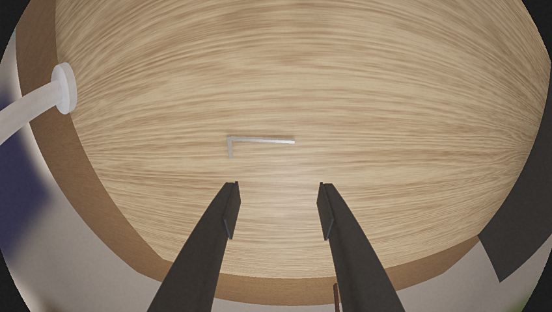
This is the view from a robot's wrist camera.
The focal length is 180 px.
The hex key at pixel (254,139) and the surface at (244,117) are 0.9 inches apart.
Of the surface at (301,73) and the surface at (226,153), the one with the larger depth is the surface at (226,153).
Of the surface at (244,117) and the surface at (272,264), the one nearer the lens is the surface at (244,117).
From the look of it, the hex key at pixel (254,139) is 6.9 inches from the camera.
Taking depth into account, the surface at (412,176) and the surface at (272,264) are 12.4 inches apart.
The depth of the surface at (412,176) is 7.7 inches.
The estimated depth of the surface at (88,147) from the camera is 8.1 inches.
The estimated distance from the surface at (301,73) to the surface at (88,147) is 15.0 inches.
